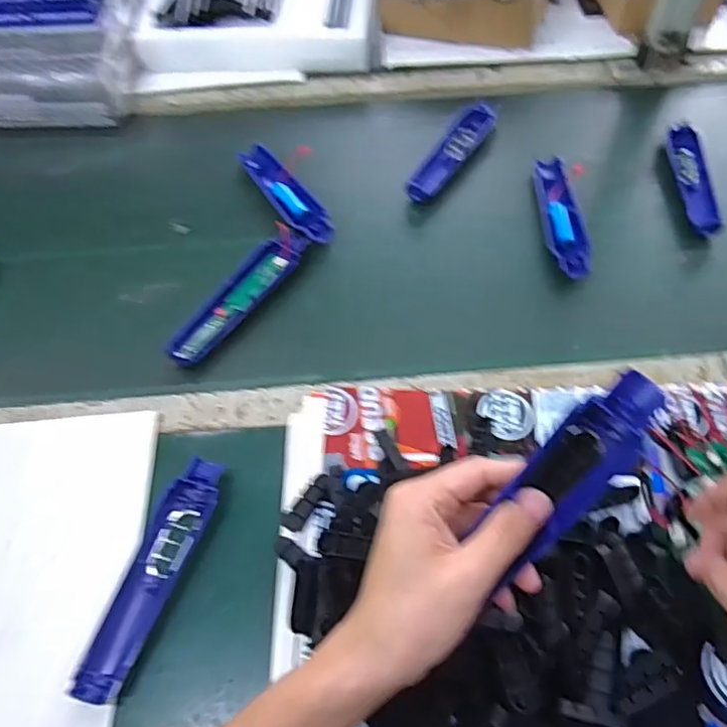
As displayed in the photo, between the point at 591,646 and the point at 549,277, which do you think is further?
the point at 549,277

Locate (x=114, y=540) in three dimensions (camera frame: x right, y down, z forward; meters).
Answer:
(-0.185, 0.133, 0.468)

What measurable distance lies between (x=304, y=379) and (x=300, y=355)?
0.023m

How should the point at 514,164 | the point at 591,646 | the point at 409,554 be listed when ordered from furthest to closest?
the point at 514,164, the point at 591,646, the point at 409,554

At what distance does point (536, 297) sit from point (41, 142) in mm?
656

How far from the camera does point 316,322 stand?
0.594 meters

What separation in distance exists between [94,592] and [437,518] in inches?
10.93

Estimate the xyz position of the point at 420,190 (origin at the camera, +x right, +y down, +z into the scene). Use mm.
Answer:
(62, -183, 632)

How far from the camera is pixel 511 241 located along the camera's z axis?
627 millimetres

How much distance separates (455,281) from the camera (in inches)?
24.21

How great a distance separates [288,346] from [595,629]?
366mm

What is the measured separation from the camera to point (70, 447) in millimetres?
522

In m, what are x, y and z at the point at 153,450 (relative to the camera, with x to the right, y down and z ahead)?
(-0.171, 0.072, 0.512)

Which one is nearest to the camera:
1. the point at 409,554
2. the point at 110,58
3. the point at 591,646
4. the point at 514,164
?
the point at 409,554

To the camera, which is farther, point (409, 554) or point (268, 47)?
point (268, 47)

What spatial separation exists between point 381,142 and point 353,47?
12.1 centimetres

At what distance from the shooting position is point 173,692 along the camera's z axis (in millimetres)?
435

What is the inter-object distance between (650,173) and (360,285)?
0.361 m

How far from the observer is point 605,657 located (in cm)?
36.1

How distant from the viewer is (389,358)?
600mm

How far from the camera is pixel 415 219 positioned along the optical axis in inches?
25.81

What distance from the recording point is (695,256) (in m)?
0.598

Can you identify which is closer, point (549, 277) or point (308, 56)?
point (549, 277)
